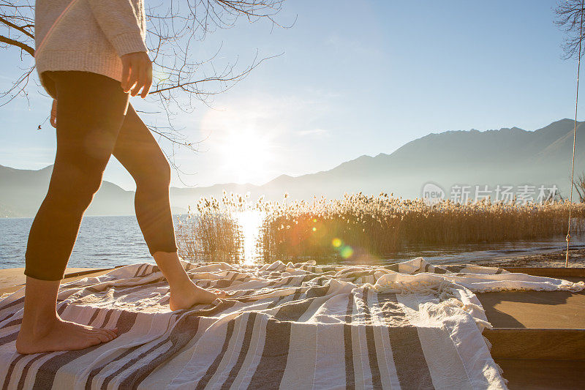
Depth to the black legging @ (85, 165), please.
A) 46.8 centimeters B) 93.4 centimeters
B
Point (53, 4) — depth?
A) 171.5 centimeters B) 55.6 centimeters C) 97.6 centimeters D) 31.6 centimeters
C
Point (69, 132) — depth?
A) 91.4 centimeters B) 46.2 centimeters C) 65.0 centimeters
A
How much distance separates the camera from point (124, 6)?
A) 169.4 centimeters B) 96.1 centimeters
B
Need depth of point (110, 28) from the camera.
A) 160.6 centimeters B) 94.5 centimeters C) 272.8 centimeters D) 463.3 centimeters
B
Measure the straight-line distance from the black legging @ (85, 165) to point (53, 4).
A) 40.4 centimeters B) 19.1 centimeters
A
